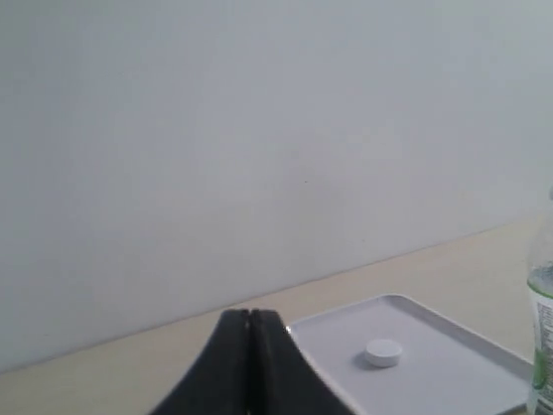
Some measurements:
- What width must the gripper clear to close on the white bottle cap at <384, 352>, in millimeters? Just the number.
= 39
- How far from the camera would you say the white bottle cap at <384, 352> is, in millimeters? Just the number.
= 559
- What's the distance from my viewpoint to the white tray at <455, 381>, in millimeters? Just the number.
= 509
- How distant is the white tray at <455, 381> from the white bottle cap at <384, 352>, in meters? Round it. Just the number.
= 0.08
